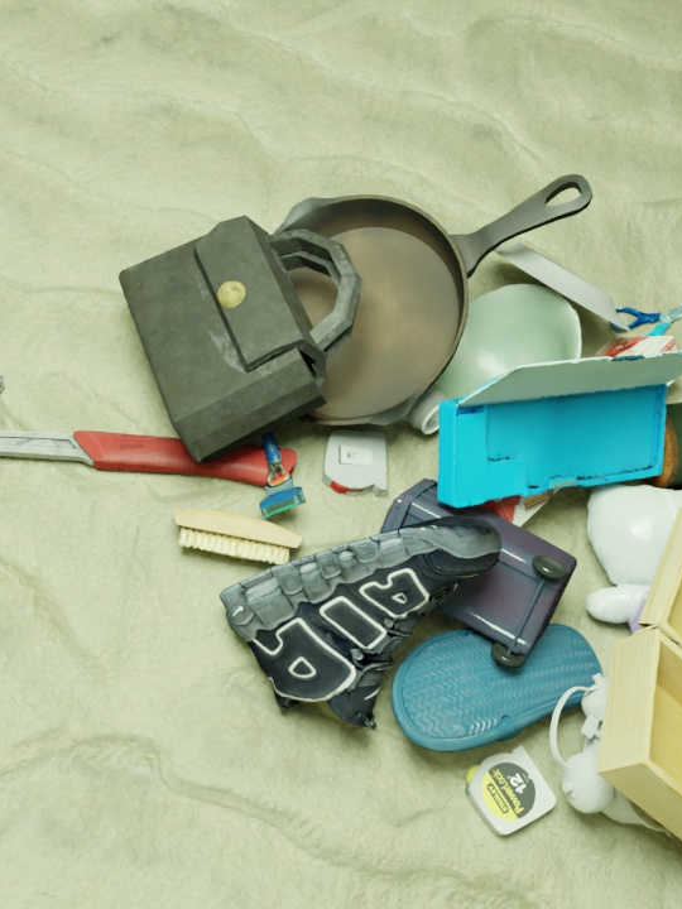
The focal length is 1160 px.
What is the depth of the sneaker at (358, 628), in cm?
93.6
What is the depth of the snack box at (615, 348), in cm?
111.0
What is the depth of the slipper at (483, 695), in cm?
100.3
